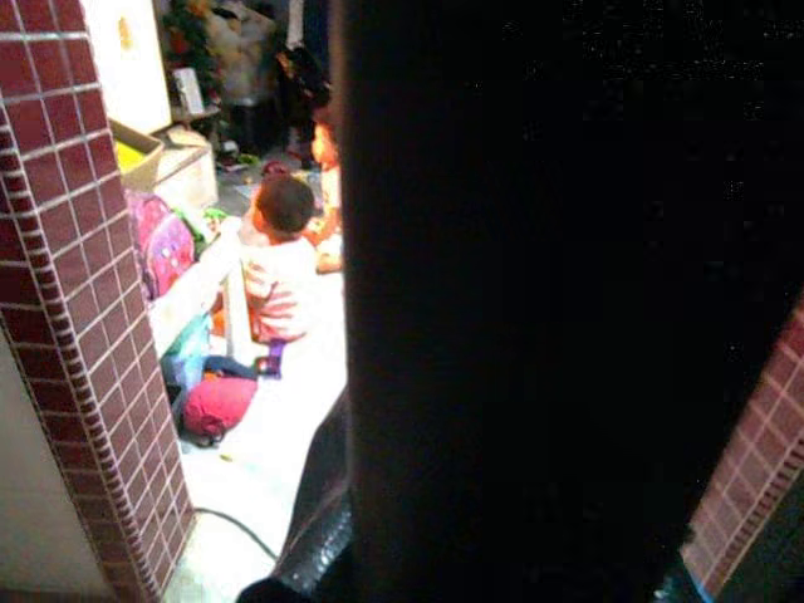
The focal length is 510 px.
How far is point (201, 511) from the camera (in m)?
0.986
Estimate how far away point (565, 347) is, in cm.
6.1
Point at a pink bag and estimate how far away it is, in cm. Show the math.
Pixel: (163, 238)
Opposite edges: (152, 193), (172, 283)
Span in the image = √((172 - 152)² + (283 - 193)²) = 92 px
Physical span ≈ 17.3 cm
Depth = focal length × physical span / span in the image = 510 × 17.3 / 92 = 95.9 cm
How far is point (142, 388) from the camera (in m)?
0.734
